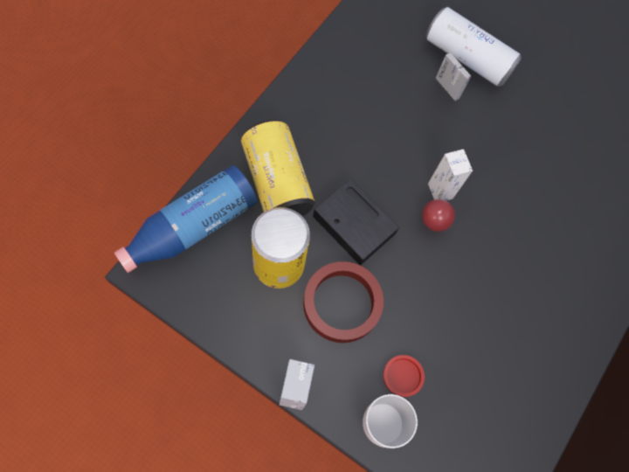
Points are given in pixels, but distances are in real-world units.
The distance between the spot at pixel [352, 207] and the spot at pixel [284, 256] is 16 centimeters.
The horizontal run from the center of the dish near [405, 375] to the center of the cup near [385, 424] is 6 centimeters.
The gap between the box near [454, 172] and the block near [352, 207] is 7 centimeters.
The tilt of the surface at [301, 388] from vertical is 90°.
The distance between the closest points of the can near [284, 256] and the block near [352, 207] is 5 centimeters.
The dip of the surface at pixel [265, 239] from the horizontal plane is 0°.
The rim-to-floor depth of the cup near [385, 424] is 6 centimeters.
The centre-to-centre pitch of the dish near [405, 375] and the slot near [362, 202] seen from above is 23 centimeters.
